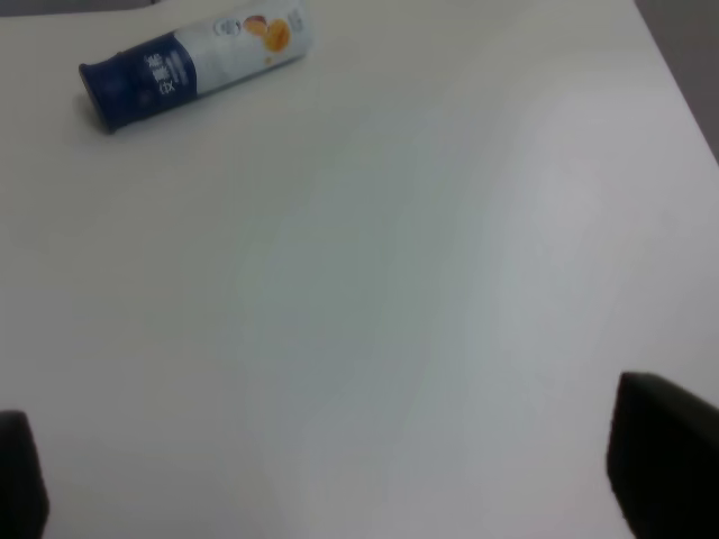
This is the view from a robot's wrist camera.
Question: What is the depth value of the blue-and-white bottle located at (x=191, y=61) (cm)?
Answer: approx. 50.1 centimeters

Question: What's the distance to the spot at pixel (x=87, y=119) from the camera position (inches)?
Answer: approx. 20.6 inches

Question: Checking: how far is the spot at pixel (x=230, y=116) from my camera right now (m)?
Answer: approx. 0.527 meters

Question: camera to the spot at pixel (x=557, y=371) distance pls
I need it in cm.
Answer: approx. 41.2 centimeters

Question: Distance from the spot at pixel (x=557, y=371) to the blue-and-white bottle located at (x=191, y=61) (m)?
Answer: approx. 0.333 meters

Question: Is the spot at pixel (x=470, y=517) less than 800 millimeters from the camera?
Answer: yep

